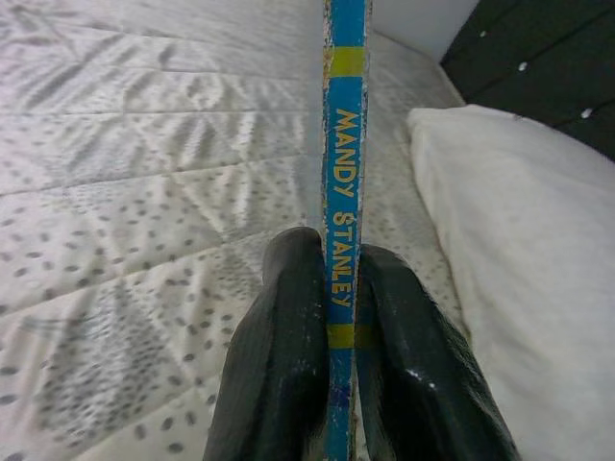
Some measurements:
Compare the point at (461, 92) with the point at (167, 410): which one is closer to the camera?

The point at (167, 410)

Which is more close to camera, the point at (550, 348) or the point at (238, 131)?

The point at (550, 348)

Is it the case that the point at (25, 32) is closer to the camera than the point at (235, 241)? (Y/N)

N

